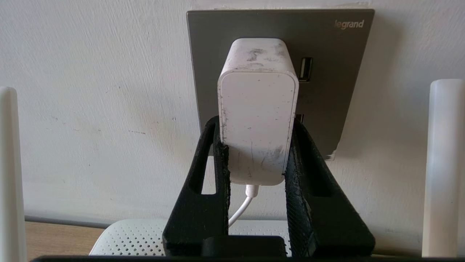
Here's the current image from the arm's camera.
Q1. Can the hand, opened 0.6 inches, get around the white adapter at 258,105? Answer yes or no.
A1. no

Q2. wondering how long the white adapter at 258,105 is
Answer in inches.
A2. roughly 2.9 inches

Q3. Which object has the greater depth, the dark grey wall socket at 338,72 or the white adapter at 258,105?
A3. the dark grey wall socket

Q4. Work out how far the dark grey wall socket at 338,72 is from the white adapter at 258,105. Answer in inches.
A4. roughly 2.4 inches

